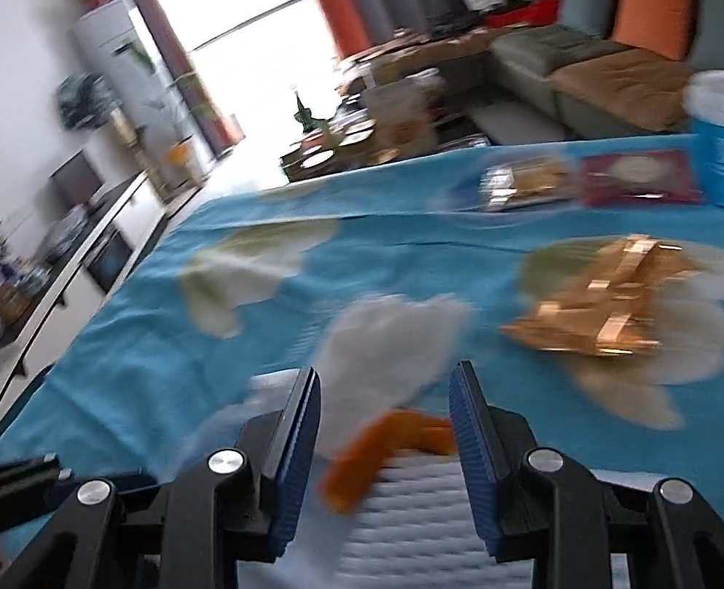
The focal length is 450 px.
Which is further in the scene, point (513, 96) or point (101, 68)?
point (101, 68)

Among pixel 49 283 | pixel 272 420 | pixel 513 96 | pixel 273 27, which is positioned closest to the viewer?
pixel 272 420

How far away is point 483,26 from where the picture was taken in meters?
2.096

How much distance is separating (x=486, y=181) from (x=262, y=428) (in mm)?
271

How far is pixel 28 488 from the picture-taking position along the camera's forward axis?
160mm

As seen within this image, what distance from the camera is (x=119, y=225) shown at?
231.4 cm

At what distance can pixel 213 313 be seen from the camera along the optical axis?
326 millimetres

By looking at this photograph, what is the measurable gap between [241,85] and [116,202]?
176.5 centimetres

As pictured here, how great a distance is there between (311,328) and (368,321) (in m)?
0.062

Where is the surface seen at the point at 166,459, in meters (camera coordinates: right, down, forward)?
(-0.116, 0.098, 0.234)

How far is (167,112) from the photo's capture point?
9.630 ft

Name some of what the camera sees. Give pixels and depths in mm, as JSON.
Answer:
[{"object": "crumpled white tissue", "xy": [394, 341], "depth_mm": 216}, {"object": "gold wrapper", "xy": [605, 305], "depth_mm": 180}, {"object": "orange peel", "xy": [372, 458], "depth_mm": 176}, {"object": "flat embossed white napkin", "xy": [423, 538], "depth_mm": 150}]

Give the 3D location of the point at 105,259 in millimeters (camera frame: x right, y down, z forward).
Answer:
(-1379, -171, 2123)

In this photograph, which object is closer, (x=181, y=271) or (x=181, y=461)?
(x=181, y=461)

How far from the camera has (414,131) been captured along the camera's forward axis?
1.080 m

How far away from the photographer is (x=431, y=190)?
334mm

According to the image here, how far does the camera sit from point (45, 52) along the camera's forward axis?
2.224 meters
